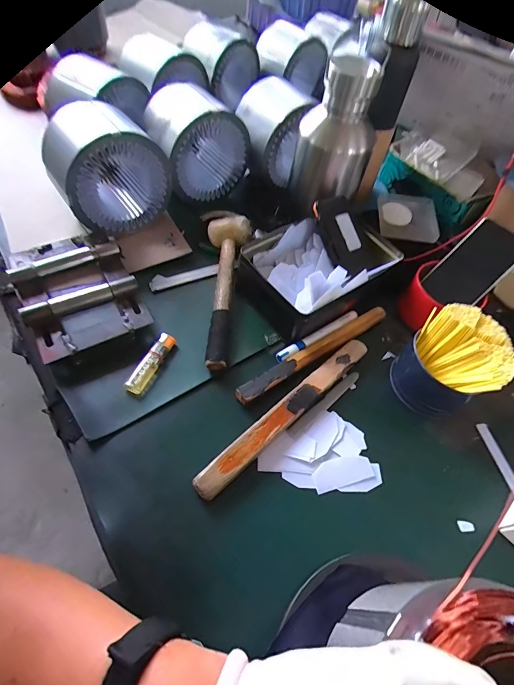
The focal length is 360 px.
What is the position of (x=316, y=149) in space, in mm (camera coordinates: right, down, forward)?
(93, -305, 573)

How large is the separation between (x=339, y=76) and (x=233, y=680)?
0.643 meters

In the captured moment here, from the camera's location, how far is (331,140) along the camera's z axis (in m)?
0.562

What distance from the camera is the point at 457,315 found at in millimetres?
423

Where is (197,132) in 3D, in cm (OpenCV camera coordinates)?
(-9.2, -32.9, 56.6)

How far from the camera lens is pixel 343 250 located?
0.544m

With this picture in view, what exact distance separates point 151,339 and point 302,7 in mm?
1248

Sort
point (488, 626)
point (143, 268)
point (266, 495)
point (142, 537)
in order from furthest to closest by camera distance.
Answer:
point (143, 268), point (266, 495), point (142, 537), point (488, 626)

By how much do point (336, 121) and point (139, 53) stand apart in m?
0.393

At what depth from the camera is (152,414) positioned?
0.419m

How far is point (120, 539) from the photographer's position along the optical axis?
34.7cm

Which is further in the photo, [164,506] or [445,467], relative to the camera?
[445,467]

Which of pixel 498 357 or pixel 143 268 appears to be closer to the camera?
pixel 498 357

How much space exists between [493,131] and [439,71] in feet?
0.444

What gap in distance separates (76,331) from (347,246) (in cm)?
39.6

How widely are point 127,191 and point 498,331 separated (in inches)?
22.58

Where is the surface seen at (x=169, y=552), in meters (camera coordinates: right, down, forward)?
(-0.085, 0.203, 0.351)

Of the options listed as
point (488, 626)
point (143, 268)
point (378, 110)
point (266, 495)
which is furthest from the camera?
point (378, 110)

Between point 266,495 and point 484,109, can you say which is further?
point 484,109

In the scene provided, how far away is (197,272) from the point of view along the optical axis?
55.2 cm

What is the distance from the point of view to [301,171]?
607 mm

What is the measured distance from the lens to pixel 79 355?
43.0cm

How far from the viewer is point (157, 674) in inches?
8.26
